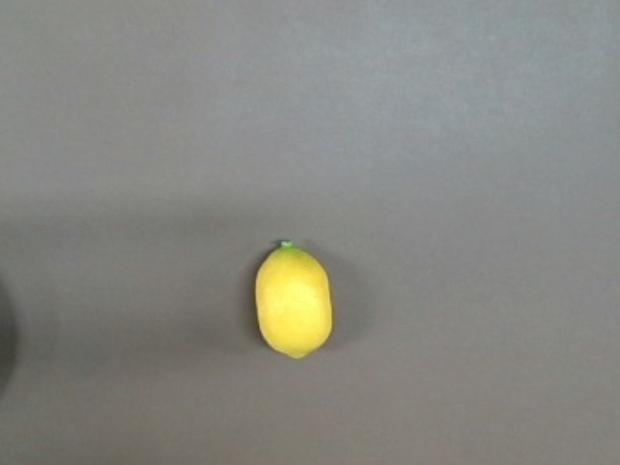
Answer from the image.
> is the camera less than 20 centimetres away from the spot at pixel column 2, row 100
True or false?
false
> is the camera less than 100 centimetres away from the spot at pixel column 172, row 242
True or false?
true
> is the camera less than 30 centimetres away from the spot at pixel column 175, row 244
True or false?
false
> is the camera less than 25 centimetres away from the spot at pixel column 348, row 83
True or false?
false
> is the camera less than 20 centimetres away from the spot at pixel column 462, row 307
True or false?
false
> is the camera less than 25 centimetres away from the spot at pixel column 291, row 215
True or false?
false
